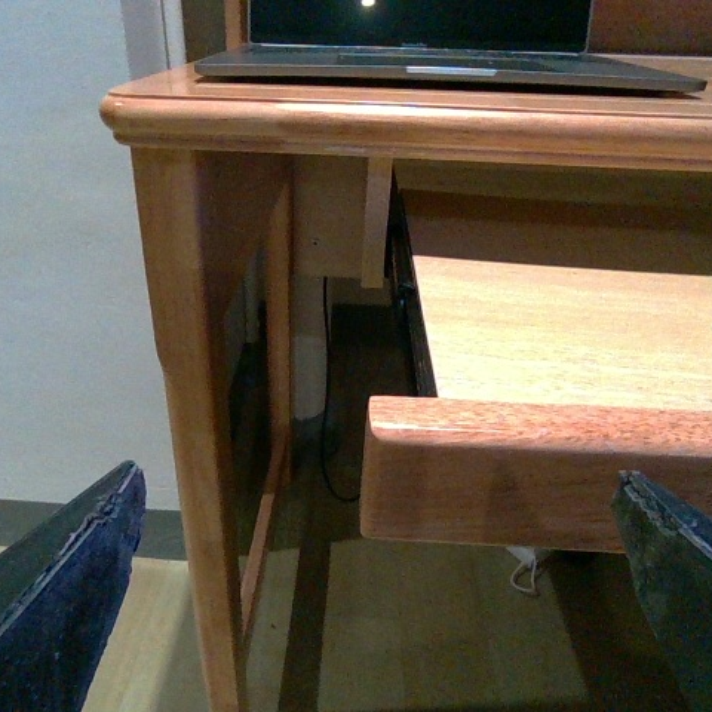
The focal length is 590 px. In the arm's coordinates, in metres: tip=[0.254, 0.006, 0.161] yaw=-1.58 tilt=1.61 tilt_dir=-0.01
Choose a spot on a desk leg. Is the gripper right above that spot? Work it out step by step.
Desk leg: pixel (195, 371)
Going straight down, the gripper lands at: (359, 683)
Offset right in the image ≈ -0.090 m
Offset up in the image ≈ 0.265 m
Image right, in the arm's axes = (cos(yaw), sin(yaw)) = (cos(-1.58), sin(-1.58)) = (-0.009, -1.000)
Image up, in the arm's axes = (-sin(yaw), cos(yaw)) = (1.000, -0.009)
Move = offset right * image right + offset up * image up = -0.090 * (-0.009, -1.000) + 0.265 * (1.000, -0.009) = (0.266, 0.088) m
New position = tip + move = (0.254, 0.006) + (0.266, 0.088) = (0.520, 0.094) m
Length of the move = sqrt(0.266^2 + 0.088^2) = 0.280 m
Lined up (within 0.02 m)? 0.280 >= 0.02, so no
